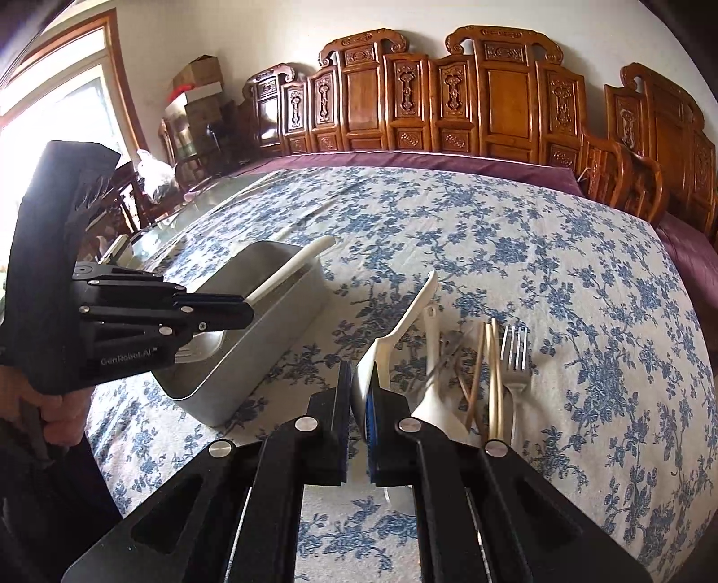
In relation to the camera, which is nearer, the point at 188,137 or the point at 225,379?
the point at 225,379

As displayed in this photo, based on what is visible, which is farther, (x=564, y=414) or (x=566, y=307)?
(x=566, y=307)

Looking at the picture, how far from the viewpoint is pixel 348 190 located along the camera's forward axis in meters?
0.543

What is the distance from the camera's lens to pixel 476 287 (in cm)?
28.4

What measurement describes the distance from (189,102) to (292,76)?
771 mm

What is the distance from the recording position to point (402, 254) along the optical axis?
1.143ft

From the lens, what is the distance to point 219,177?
1436 mm

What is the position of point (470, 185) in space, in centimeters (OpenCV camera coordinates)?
(22.5, -23.3, 48.5)

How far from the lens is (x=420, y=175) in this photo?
1.815ft

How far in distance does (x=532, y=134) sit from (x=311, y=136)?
3.797ft

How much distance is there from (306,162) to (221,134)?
81.8cm

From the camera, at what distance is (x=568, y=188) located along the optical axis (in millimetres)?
668

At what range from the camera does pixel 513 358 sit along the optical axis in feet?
0.699

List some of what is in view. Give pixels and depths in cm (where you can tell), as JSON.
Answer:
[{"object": "table", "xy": [561, 269], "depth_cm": 28.0}, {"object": "white spoon", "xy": [395, 332]}]

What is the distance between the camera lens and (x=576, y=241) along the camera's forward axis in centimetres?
31.4

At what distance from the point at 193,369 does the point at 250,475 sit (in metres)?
0.252

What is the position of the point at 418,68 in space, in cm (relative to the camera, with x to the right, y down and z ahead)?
(27.5, -105.7, 89.1)

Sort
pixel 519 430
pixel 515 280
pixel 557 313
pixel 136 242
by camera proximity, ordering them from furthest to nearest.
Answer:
pixel 136 242
pixel 515 280
pixel 557 313
pixel 519 430
